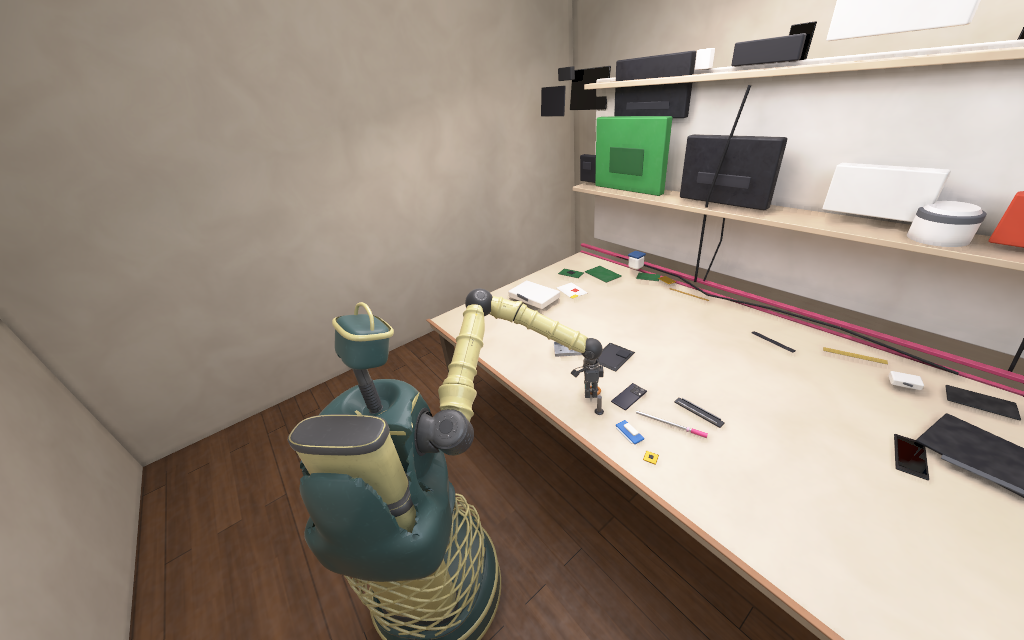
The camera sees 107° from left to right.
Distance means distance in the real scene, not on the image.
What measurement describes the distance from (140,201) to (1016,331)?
4.198 m

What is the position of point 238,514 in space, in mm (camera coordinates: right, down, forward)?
(-1579, 1123, 2207)

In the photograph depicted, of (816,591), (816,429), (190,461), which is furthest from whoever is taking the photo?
(190,461)

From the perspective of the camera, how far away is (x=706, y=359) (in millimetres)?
1765

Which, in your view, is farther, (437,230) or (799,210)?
(437,230)

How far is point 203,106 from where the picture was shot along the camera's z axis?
2128 millimetres

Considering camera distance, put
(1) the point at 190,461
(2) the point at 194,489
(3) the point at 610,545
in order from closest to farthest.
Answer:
(3) the point at 610,545, (2) the point at 194,489, (1) the point at 190,461

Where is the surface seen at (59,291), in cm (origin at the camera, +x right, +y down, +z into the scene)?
(-242.1, -15.2, 204.5)

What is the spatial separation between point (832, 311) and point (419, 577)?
3101 millimetres

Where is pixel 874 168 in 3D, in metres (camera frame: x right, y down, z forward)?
(1.508, -0.630, 1.591)

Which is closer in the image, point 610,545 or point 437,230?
point 610,545

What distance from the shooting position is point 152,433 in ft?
8.355

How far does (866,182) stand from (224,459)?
152.61 inches

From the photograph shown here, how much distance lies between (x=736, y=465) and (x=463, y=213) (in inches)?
110.91

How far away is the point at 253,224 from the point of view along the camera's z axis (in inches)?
97.28

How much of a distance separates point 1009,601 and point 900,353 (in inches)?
40.55

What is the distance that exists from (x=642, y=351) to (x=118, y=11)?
2.999m

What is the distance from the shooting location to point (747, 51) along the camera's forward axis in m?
1.857

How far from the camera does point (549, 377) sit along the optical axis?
1768mm

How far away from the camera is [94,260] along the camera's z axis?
6.838 feet

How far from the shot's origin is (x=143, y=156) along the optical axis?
2056 mm

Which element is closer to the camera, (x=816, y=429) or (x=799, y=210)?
(x=816, y=429)

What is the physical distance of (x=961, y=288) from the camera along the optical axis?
162.6 centimetres
